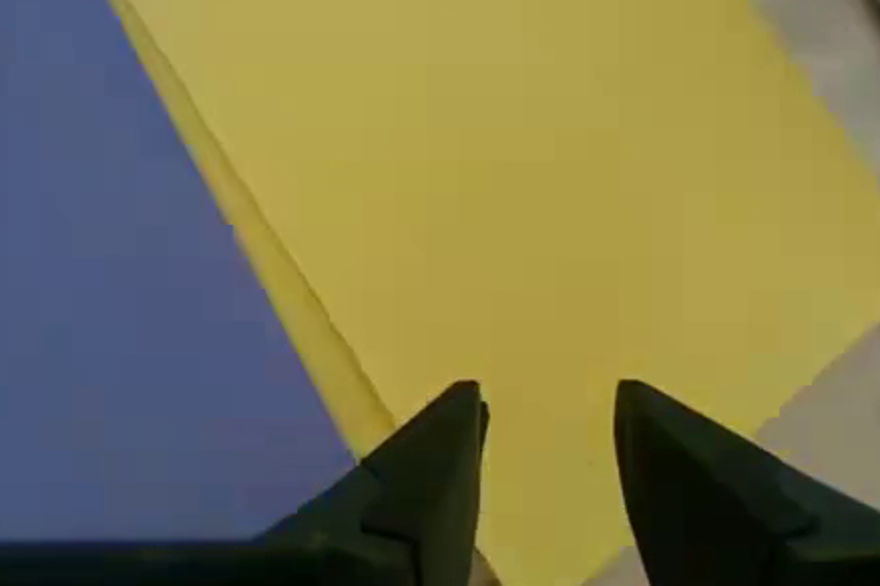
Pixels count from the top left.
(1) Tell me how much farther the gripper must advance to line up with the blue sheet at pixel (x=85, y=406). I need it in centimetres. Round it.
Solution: Around 7 cm
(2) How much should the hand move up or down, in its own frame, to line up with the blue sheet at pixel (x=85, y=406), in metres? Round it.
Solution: 0.04 m down
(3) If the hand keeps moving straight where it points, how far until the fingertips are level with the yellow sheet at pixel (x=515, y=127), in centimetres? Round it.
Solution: Around 16 cm
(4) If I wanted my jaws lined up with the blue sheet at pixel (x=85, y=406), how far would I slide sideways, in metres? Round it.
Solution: 0.13 m left
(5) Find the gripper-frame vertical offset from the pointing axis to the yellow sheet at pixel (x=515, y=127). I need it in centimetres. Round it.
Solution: 3 cm up
